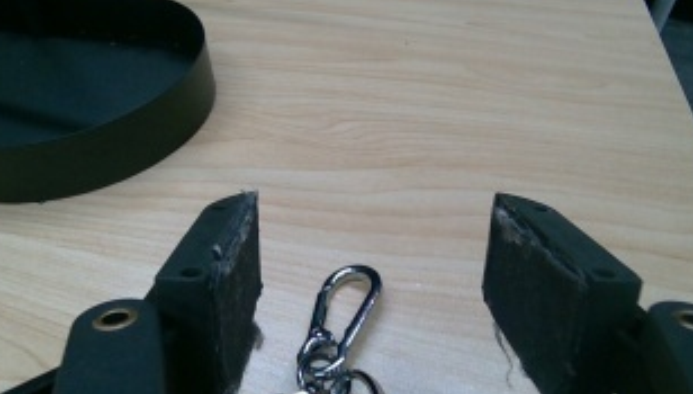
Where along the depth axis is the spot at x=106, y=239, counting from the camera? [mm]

193 millimeters

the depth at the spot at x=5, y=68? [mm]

288 millimeters

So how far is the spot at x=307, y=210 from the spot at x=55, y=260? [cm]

10.1 centimeters

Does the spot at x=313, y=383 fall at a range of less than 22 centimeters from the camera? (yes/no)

Yes

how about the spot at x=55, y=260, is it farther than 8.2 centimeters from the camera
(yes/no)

Yes

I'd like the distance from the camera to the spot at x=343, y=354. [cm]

15.0 centimeters

